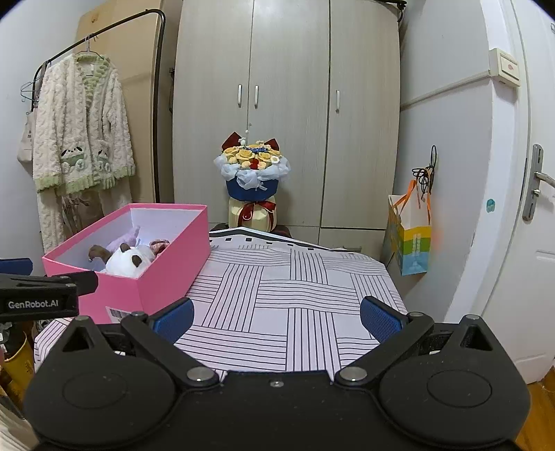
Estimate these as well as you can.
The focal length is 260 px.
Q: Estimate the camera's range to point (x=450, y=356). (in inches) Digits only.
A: 2.2
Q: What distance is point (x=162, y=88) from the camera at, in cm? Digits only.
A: 113.0
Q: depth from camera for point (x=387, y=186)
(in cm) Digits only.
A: 114.8
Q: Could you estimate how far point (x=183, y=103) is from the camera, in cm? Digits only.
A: 100.4
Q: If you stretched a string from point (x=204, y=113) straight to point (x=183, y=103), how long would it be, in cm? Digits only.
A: 11.7
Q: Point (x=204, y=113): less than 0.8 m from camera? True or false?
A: False.
